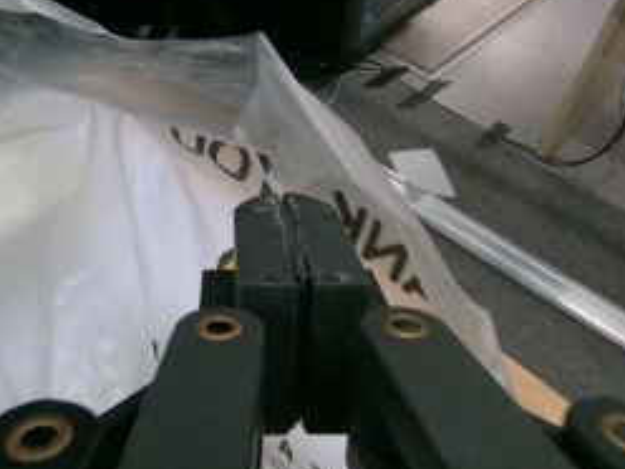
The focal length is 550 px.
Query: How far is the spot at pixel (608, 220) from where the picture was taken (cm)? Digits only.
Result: 150.7
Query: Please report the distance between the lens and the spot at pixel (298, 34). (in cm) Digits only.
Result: 175.2
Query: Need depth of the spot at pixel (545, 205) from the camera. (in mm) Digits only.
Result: 1525
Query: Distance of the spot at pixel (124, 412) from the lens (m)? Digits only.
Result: 0.065
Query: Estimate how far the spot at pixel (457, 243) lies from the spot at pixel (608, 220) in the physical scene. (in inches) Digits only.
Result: 16.3
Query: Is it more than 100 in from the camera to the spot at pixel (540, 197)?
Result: no
